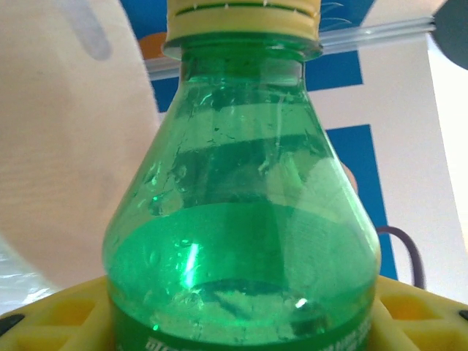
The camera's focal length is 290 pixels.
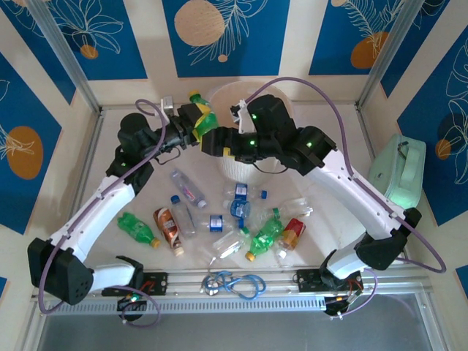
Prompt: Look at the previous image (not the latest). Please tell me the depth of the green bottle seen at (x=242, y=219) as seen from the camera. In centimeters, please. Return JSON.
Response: {"estimate_cm": 5.5}

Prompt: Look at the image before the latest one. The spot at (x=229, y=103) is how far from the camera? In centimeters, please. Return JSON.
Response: {"estimate_cm": 6.2}

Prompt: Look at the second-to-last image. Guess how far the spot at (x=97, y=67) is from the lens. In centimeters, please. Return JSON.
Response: {"estimate_cm": 30.9}

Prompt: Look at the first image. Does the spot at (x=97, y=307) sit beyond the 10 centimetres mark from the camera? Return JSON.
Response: {"estimate": false}

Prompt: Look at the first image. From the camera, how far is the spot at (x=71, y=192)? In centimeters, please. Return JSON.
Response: {"estimate_cm": 32.2}

